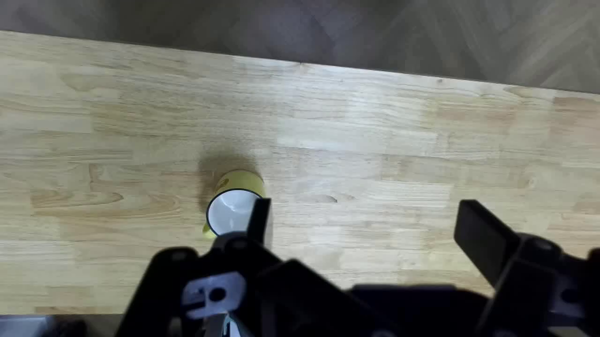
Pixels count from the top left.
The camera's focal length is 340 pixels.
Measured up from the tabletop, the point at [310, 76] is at 0.000 m.
